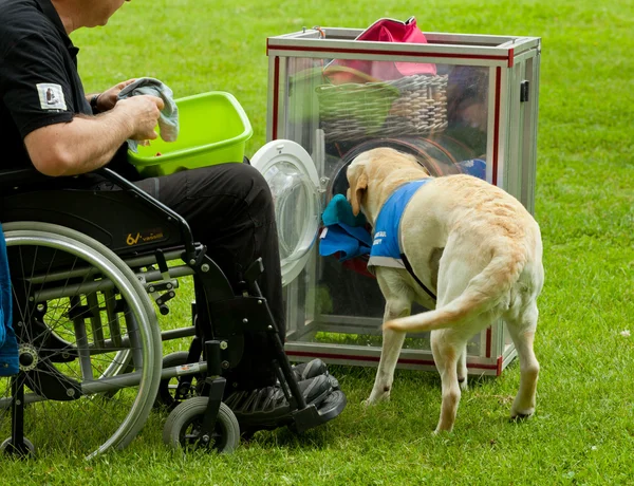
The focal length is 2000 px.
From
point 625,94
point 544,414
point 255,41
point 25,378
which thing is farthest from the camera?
point 255,41

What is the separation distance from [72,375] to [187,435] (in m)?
0.84

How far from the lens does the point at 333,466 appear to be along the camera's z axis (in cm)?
685

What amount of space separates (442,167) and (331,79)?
0.62m

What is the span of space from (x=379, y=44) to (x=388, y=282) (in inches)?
39.6

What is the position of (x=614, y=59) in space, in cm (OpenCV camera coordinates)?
(380, -234, 2556)

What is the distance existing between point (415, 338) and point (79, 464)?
282 cm

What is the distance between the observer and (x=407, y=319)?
676cm

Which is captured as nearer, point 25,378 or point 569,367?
point 25,378

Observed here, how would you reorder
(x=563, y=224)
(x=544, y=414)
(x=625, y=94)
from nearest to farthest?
(x=544, y=414) → (x=563, y=224) → (x=625, y=94)

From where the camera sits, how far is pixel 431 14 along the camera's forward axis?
3046 cm

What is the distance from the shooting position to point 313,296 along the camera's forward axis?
30.7 feet

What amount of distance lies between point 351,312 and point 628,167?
793cm

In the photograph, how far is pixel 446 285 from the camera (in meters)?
7.35

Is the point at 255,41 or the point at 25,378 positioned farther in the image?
the point at 255,41

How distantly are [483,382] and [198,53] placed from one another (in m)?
18.2

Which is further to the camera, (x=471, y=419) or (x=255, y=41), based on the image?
(x=255, y=41)

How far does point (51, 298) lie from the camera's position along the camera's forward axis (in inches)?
257

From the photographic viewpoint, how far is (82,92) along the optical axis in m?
6.78

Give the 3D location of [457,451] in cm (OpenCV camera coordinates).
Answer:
(49, 74, 707)

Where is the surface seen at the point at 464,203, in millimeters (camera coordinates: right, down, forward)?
(552, -148, 7491)

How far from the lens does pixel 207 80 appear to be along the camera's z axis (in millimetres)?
23398

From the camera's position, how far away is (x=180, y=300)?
36.4 ft
